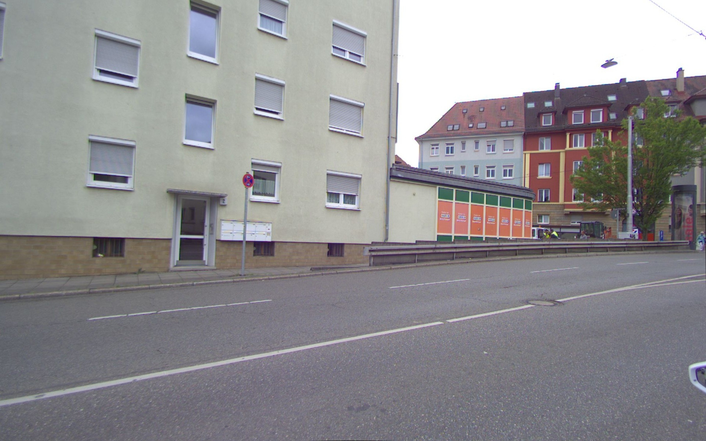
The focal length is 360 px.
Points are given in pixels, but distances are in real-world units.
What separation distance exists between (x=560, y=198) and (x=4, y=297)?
51.7 metres

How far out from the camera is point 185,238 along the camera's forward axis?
532 inches

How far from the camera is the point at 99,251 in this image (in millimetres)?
10269

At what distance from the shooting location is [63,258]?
9776 mm

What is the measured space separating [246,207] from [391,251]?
5428mm

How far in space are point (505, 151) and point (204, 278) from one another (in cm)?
4759

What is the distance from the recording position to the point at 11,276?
9222 millimetres

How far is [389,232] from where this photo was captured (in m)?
15.9

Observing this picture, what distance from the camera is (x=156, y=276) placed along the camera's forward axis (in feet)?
31.7

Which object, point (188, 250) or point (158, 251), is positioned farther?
point (188, 250)

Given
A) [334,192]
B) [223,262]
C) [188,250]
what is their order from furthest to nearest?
[334,192]
[188,250]
[223,262]

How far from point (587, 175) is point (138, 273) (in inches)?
1120

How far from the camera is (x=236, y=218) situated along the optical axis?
1214cm

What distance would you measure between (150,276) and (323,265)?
16.3 ft

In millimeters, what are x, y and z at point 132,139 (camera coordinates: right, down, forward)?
(-6551, -2368, 10612)

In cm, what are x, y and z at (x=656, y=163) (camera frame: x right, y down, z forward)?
(2148, -411, 2584)

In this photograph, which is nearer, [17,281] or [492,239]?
[17,281]

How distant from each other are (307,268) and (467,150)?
146 feet

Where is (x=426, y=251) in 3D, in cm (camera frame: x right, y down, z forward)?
(284, 110, 1459)

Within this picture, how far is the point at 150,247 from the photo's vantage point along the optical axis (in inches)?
429

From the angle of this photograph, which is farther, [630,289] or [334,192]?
[334,192]

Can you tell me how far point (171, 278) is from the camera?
9531mm

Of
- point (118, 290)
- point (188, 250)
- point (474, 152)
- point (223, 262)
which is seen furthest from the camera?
point (474, 152)
